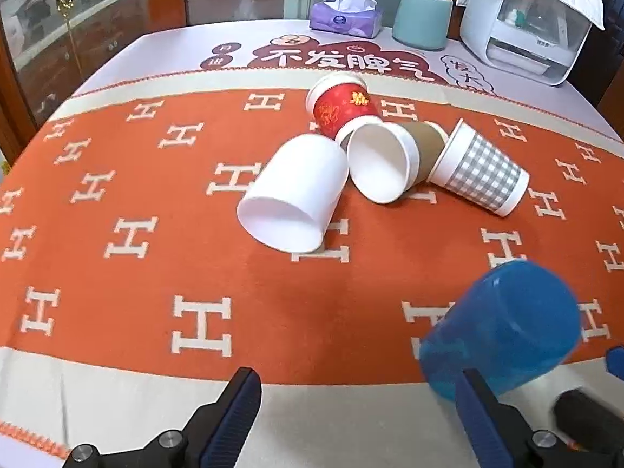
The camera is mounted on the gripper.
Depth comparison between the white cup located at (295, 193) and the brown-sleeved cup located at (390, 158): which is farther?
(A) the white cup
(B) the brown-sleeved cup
B

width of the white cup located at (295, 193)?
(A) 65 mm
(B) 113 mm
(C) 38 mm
A

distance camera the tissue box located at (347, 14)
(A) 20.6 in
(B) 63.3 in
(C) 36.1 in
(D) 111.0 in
A

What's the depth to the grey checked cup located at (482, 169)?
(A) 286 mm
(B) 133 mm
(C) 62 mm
A

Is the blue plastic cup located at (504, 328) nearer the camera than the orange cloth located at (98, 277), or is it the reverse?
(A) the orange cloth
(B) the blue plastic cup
B

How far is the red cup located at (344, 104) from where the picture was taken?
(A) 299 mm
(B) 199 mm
A

